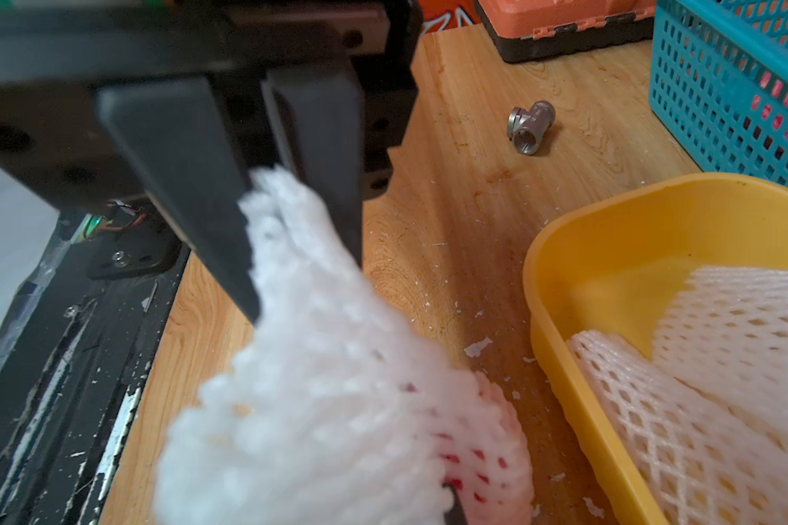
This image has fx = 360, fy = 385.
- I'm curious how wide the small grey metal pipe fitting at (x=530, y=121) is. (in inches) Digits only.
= 1.5
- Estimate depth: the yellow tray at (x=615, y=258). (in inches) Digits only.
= 9.3
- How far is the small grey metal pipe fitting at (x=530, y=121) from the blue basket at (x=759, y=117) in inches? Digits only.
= 6.4
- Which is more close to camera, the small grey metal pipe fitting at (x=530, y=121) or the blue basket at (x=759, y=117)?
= blue basket
